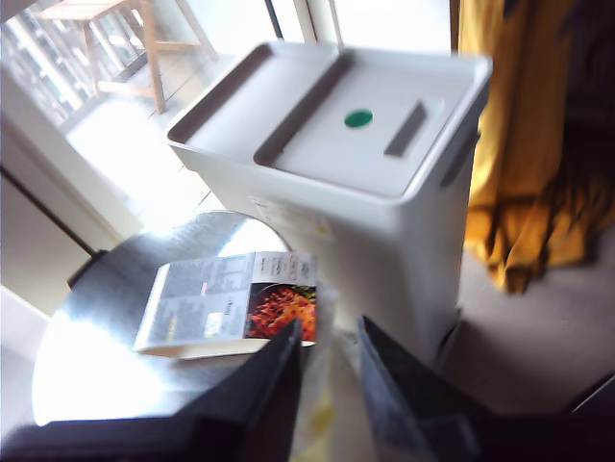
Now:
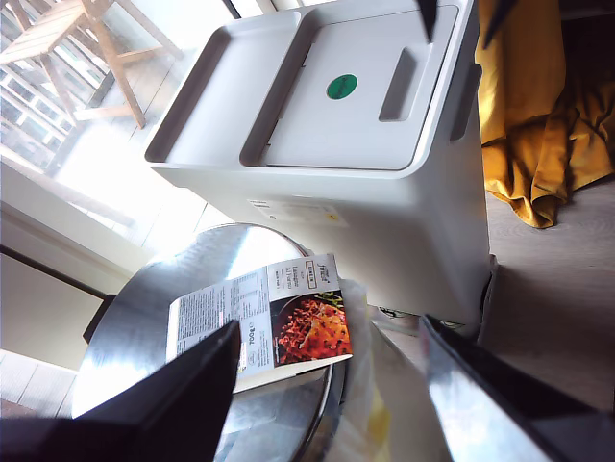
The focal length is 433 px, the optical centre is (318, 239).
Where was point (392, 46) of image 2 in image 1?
[409, 95]
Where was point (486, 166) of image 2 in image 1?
[471, 226]
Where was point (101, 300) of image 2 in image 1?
[89, 256]
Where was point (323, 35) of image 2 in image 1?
[354, 71]
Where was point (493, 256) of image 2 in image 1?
[459, 310]
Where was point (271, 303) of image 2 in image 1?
[252, 284]
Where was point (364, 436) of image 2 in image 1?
[305, 421]
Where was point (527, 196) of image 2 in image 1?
[502, 263]
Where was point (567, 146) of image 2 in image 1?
[548, 227]
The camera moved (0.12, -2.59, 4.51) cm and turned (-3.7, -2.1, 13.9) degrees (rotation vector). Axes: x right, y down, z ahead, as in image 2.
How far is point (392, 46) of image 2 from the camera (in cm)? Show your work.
Match in image 1: (409, 95)
Lens distortion: small
Corrected for the turn = (409, 95) rotated by (3.7, 2.1, -13.9) degrees = (386, 42)
Shift in x = 386 - 392 = -6 px, too small to triangulate
Depth ≈ 47.8 cm
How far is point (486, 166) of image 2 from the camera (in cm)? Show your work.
Match in image 1: (471, 226)
Lens distortion: small
Corrected for the turn = (471, 226) rotated by (3.7, 2.1, -13.9) degrees = (479, 159)
Shift in x = 479 - 486 = -7 px, too small to triangulate
Depth ≈ 110.3 cm
